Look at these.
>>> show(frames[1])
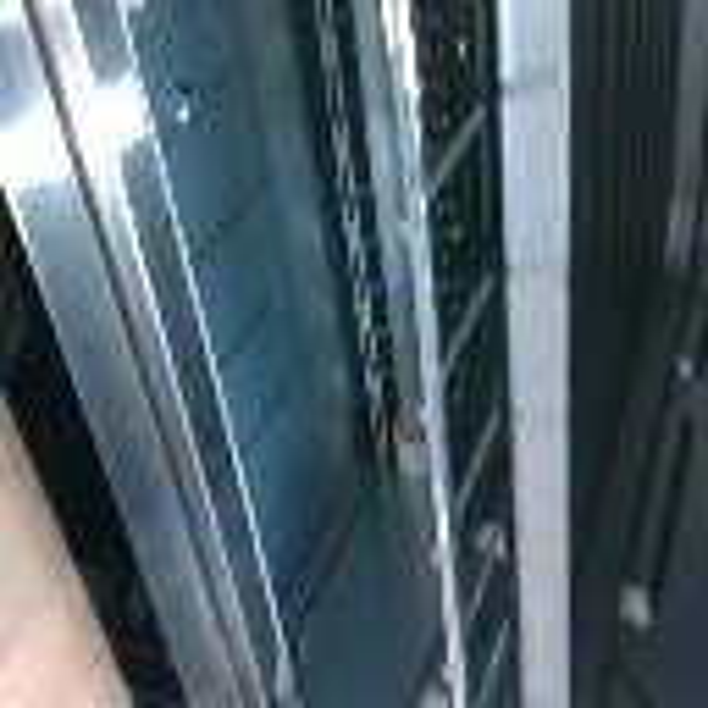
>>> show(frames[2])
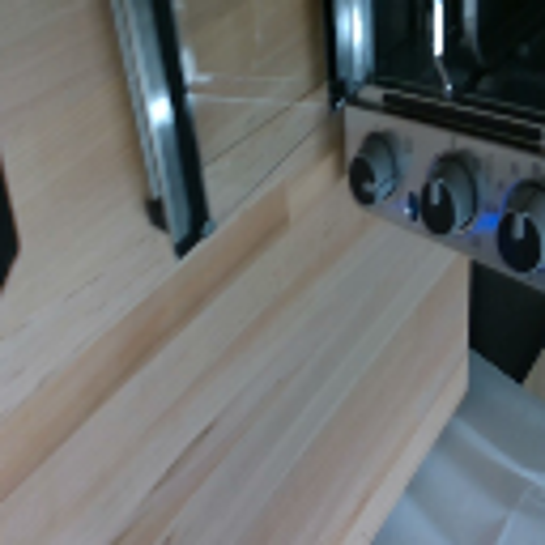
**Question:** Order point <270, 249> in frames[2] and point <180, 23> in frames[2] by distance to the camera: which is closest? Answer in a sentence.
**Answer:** Point <180, 23> in frames[2] is closest.

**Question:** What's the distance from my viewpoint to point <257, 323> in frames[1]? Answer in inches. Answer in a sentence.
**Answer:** I'd say 7.3 inches.

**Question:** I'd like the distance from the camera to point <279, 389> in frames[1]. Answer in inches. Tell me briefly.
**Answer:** Maybe 7.8 inches.

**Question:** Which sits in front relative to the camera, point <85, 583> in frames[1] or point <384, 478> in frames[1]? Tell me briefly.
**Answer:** Closer: point <85, 583> in frames[1]

